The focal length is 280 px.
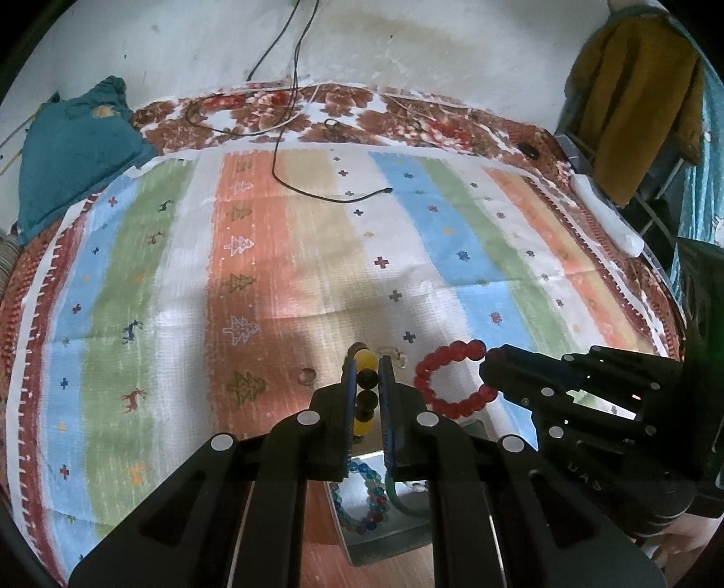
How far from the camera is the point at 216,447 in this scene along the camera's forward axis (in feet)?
0.197

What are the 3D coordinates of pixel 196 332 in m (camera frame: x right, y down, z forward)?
(-0.186, 0.037, 0.263)

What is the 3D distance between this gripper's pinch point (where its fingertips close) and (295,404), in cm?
15.4

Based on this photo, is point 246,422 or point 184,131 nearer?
point 246,422

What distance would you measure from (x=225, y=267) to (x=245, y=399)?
0.569ft

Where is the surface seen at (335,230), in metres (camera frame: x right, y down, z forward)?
(-0.046, -0.099, 0.399)

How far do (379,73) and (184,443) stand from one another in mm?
1027

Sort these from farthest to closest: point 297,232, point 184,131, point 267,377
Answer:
point 184,131
point 297,232
point 267,377

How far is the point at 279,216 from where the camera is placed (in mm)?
392

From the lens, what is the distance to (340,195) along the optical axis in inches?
17.70

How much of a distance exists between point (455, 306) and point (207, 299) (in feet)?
1.027

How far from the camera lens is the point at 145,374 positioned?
22.0cm

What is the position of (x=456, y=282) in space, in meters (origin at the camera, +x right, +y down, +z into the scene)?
(0.128, -0.024, 0.383)

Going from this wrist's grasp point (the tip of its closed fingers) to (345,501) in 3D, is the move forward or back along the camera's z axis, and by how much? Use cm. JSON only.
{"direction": "forward", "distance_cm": 7.2}

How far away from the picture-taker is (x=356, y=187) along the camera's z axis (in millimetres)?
471

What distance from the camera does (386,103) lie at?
701mm

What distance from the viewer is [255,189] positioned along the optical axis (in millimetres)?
416

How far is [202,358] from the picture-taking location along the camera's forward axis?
0.250 m

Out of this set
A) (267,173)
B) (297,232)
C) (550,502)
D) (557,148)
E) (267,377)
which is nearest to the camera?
(550,502)

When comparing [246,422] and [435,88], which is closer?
[246,422]

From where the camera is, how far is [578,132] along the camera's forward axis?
822 mm

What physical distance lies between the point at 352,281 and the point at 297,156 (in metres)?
0.329

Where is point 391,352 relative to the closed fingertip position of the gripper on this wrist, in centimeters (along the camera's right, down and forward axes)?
(2.8, 2.6, 17.9)

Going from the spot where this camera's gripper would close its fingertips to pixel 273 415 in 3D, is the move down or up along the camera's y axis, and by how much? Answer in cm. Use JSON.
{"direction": "down", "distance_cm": 7.6}

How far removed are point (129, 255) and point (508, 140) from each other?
3.736ft

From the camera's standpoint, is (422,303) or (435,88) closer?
(422,303)

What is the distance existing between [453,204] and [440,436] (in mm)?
521
